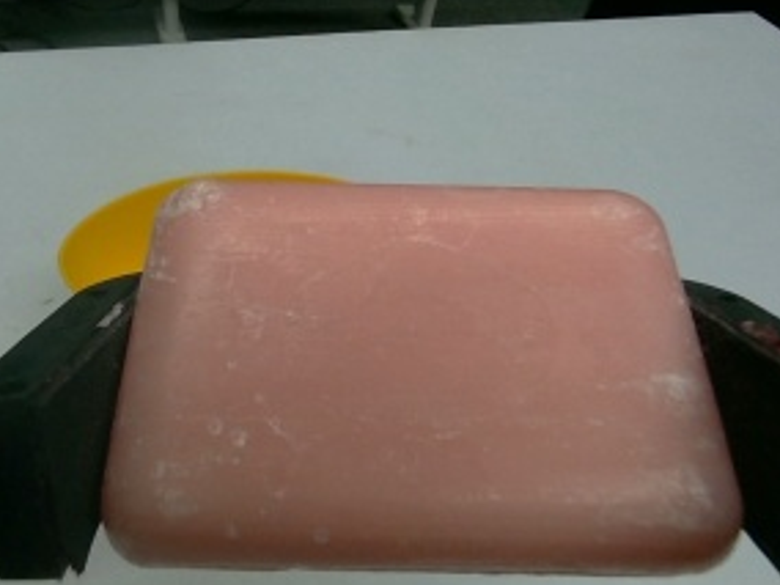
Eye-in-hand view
In the wrist camera image, does the pink soap bar need to be moved right or left to be at the yellow bowl at 102,251?
Answer: left
quick depth q: does the yellow bowl at 102,251 need to go farther from the cam or closer to the cam to get to the pink soap bar?
Answer: closer
Is the pink soap bar skinnier than 90 millimetres?
Answer: Yes
Down or up: in the picture, where is the pink soap bar compared with the yellow bowl at 102,251?
Answer: down
